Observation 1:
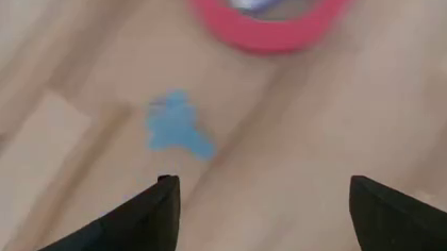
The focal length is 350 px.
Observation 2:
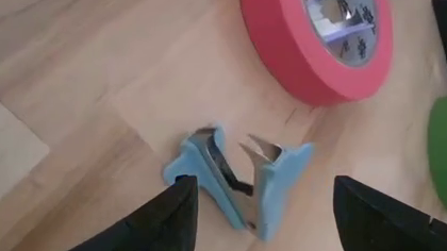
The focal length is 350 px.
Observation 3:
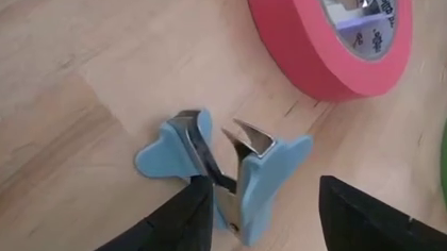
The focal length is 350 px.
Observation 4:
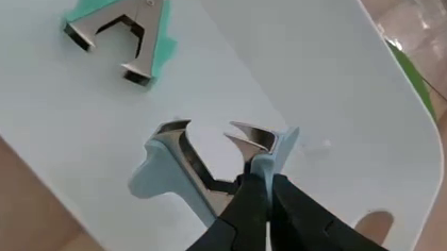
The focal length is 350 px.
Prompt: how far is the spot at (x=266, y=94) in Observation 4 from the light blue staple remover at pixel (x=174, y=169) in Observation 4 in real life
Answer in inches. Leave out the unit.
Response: 3.8

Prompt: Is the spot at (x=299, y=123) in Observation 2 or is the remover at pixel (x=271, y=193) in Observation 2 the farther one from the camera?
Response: spot at (x=299, y=123) in Observation 2

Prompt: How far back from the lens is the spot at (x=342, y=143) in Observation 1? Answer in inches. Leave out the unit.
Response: 10.1

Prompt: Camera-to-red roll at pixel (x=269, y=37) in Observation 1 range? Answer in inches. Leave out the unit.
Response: 9.1

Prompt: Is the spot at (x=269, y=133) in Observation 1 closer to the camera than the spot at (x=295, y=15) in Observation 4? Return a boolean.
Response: False

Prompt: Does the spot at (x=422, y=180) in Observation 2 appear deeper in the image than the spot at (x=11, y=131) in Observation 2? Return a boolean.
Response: True

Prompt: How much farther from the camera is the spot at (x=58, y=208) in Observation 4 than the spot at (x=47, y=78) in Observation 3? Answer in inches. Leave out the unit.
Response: 1.4

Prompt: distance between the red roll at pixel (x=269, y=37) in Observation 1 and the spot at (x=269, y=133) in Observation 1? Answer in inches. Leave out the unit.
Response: 2.8

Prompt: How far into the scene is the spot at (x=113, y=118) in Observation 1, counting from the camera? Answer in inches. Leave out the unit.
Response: 10.4

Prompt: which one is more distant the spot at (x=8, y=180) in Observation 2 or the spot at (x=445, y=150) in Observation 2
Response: spot at (x=445, y=150) in Observation 2

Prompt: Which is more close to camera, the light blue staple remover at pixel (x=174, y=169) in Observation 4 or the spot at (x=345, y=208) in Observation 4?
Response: light blue staple remover at pixel (x=174, y=169) in Observation 4

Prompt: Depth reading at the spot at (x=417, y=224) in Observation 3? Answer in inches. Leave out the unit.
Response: 2.8

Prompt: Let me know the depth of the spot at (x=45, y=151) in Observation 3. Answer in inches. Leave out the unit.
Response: 4.2

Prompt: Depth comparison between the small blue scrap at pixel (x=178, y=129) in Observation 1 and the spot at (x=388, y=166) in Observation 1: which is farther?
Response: spot at (x=388, y=166) in Observation 1

